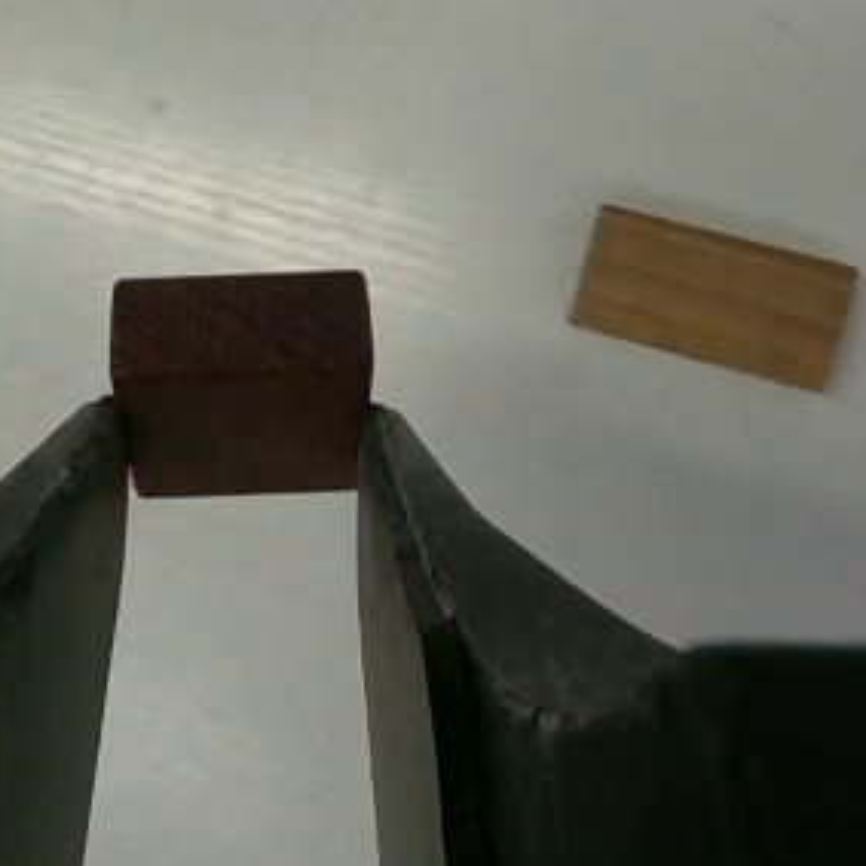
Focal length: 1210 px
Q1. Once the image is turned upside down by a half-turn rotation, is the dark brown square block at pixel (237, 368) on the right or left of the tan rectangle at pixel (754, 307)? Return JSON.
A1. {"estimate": "right"}

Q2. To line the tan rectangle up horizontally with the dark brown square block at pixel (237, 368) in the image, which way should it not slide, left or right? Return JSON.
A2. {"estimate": "right"}

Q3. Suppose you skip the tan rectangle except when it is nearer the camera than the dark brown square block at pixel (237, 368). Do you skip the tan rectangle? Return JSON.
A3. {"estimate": "yes"}

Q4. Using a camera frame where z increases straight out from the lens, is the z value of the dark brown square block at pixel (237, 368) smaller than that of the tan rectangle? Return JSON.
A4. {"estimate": "yes"}

